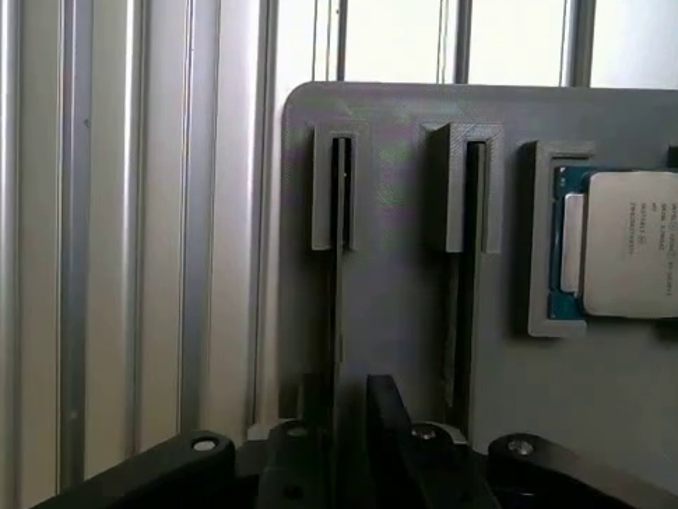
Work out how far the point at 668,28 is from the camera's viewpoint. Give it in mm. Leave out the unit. 181
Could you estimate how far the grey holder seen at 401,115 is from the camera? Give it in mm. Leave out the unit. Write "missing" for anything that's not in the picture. 170
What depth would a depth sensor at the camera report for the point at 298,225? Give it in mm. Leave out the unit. 174
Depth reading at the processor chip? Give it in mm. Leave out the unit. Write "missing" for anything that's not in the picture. 163
